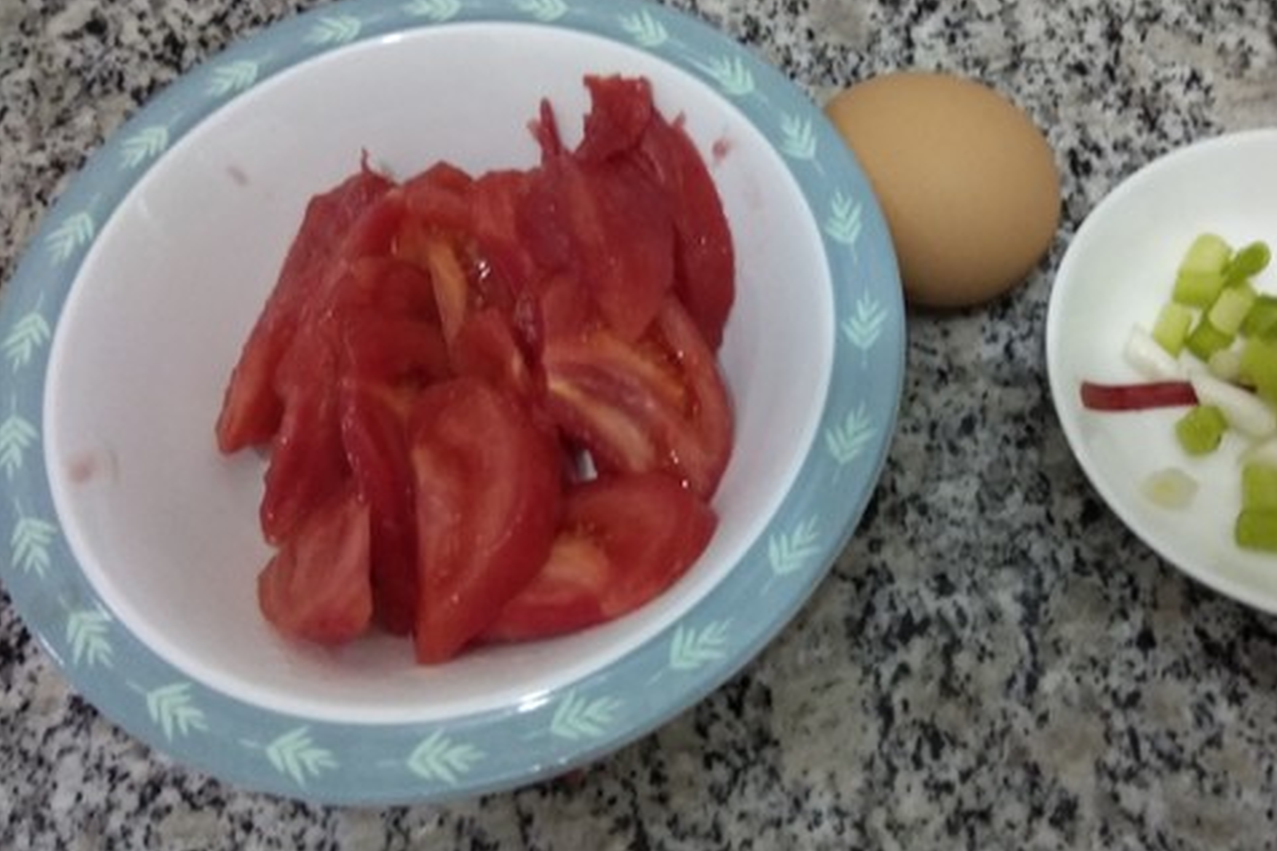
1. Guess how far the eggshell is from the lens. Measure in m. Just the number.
0.430
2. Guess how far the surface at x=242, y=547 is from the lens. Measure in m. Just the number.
0.394
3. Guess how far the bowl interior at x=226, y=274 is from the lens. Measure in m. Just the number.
0.410
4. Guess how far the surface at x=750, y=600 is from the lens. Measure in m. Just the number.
0.353
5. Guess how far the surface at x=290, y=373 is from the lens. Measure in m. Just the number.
0.384
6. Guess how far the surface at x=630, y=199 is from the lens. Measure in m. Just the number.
0.392
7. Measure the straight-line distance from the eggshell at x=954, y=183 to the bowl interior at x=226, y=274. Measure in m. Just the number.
0.157
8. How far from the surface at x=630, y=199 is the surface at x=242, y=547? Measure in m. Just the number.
0.105
